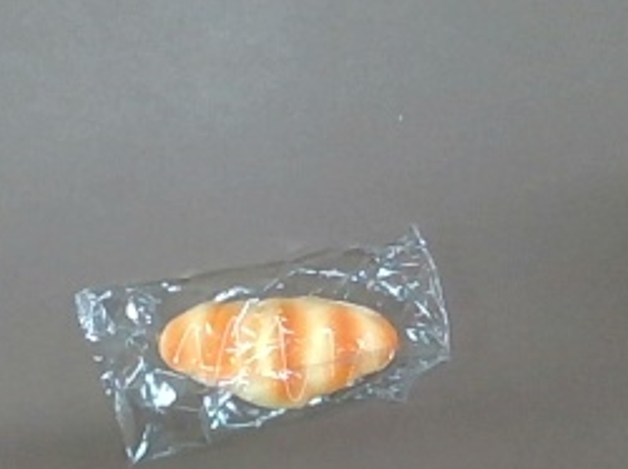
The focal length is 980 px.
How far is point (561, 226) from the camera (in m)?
0.54
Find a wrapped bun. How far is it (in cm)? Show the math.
Location: (277, 344)
Endpoints: (164, 359), (398, 348)
Apparent span = √((398 - 164)² + (359 - 348)²) = 234 px
True span ≈ 13.0 cm
Distance = focal length × true span / apparent span = 980 × 13.0 / 234 = 54.4 cm
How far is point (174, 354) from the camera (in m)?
0.54
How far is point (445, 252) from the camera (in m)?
0.55
